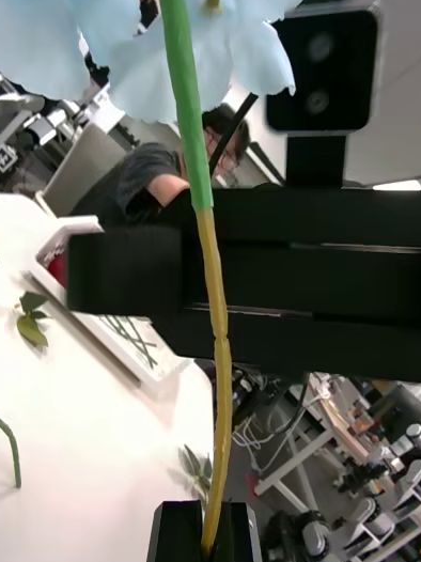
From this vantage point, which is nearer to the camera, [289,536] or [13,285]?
[13,285]

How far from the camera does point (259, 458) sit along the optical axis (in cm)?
324.4

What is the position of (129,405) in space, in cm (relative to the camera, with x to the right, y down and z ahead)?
(-14.1, 21.8, 71.8)

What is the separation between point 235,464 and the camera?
2868 millimetres

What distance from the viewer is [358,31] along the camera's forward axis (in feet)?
0.49

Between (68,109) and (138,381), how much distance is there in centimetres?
175.6

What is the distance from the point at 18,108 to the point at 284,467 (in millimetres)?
2683

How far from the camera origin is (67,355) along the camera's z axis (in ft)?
2.22

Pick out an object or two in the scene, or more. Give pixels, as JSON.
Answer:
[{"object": "flower stem", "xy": [223, 392]}]

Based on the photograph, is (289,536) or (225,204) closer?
(225,204)

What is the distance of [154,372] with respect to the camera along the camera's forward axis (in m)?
0.86

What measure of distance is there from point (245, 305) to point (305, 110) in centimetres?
8.1

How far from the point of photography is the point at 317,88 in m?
0.16

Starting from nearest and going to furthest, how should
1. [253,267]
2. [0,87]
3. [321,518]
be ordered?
1. [253,267]
2. [0,87]
3. [321,518]

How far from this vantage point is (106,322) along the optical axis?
0.87 meters

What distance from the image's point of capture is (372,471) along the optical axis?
7.952 feet

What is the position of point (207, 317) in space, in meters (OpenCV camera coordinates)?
(-0.001, 0.014, 0.157)

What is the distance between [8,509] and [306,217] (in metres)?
0.41
